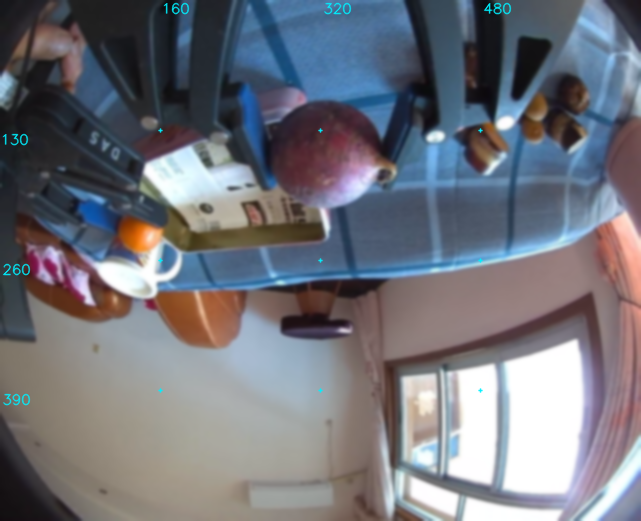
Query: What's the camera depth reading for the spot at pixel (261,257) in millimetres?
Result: approximately 309 mm
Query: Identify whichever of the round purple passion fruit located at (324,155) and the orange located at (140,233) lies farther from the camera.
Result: the orange
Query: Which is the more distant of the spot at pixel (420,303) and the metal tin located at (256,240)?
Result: the spot at pixel (420,303)
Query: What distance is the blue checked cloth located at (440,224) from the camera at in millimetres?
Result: approximately 262 mm
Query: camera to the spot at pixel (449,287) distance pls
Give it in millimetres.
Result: approximately 1454 mm
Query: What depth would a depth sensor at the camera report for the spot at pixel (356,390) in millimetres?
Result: approximately 2154 mm
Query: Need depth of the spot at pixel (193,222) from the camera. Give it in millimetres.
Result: approximately 298 mm
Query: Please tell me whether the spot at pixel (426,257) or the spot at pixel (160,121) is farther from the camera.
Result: the spot at pixel (426,257)
